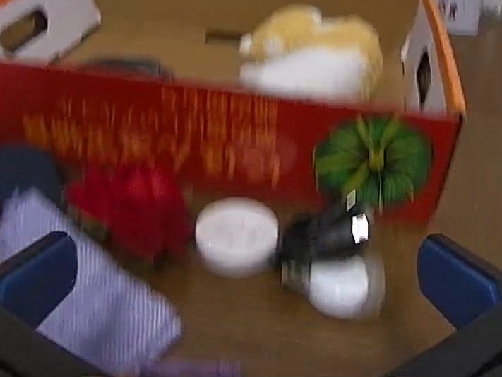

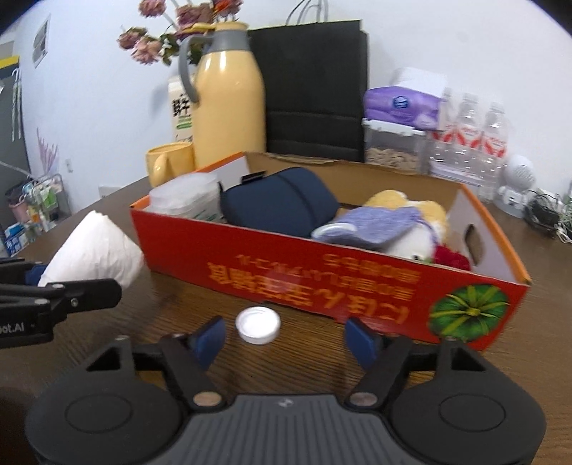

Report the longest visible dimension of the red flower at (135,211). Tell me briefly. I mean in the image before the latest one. Roughly 5.9 cm.
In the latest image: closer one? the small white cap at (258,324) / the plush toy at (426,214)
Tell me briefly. the small white cap
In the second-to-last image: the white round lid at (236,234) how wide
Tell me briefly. 4.0 cm, roughly.
